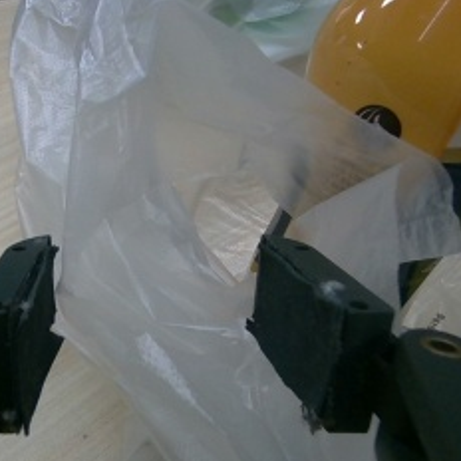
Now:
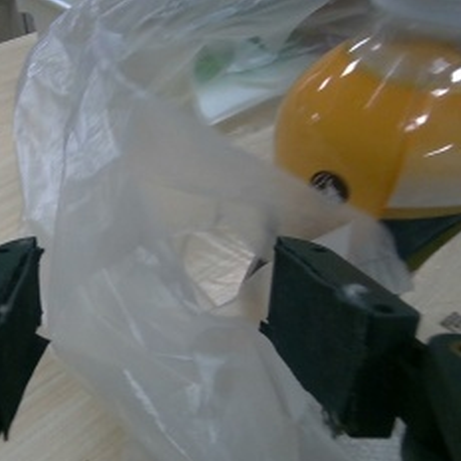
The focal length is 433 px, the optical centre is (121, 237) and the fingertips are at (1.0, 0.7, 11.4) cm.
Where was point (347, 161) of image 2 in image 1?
[400, 93]
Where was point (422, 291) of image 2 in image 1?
[452, 261]
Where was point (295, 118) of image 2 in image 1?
[333, 49]
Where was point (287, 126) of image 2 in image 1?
[324, 58]
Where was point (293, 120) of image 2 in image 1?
[330, 51]
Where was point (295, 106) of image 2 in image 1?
[332, 38]
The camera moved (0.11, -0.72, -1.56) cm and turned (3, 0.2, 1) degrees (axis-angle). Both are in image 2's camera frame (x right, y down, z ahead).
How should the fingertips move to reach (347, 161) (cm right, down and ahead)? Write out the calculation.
In image 1: (400, 93)
Lens distortion: small
With the camera's turn undone = (400, 93) rotated by (-3, -0.2, -1) degrees = (391, 113)
Disparity in y = 113 − 161 = -48 px
Pixels from centre = 113 − 237 = -124 px
Depth = (focal length × move down − pixels from centre × move ahead) ÷ disparity = (433 × (-0.72) − (-124) × (-1.56)) ÷ (-48) = (-311.76 − 193.44) ÷ (-48) = -505.2 ÷ (-48) = 10.5 cm
Right of the camera = (x − centre x) × depth ÷ focal length = (347 − 121) × 10.5 ÷ 433 = 5.5 cm
Down from the camera = (y − centre y) × depth ÷ focal length = (161 − 237) × 10.5 ÷ 433 = -1.8 cm
From the fingertips = (right, down, depth) − fingertips = (5.5, -1.8, 10.5) − (1.0, 0.7, 11.4) = (4.5, -2.5, -0.9) cm
Is that point where the fingertips would close? no
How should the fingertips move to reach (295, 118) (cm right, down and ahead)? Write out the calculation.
In image 1: (333, 49)
Lens distortion: small
With the camera's turn undone = (333, 49) rotated by (-3, -0.2, -1) degrees = (324, 72)
Disparity in y = 72 − 118 = -46 px
Pixels from centre = 72 − 237 = -165 px
Depth = (focal length × move down − pixels from centre × move ahead) ÷ disparity = (433 × (-0.72) − (-165) × (-1.56)) ÷ (-46) = (-311.76 − 257.4) ÷ (-46) = -569.16 ÷ (-46) = 12.4 cm
Right of the camera = (x − centre x) × depth ÷ focal length = (295 − 121) × 12.4 ÷ 433 = 5.0 cm
Down from the camera = (y − centre y) × depth ÷ focal length = (118 − 237) × 12.4 ÷ 433 = -3.4 cm
From the fingertips = (right, down, depth) − fingertips = (5.0, -3.4, 12.4) − (1.0, 0.7, 11.4) = (4.0, -4.1, 1.0) cm
Is that point where the fingertips would close? no
